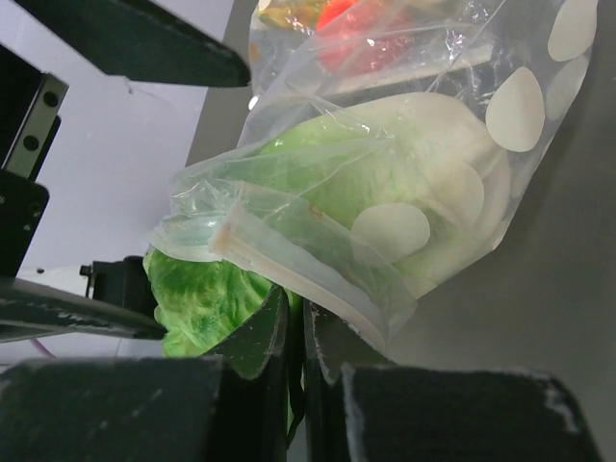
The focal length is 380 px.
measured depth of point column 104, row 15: 11.8 centimeters
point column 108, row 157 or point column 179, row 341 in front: point column 179, row 341
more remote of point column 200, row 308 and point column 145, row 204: point column 145, row 204
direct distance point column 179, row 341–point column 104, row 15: 13.0 centimeters
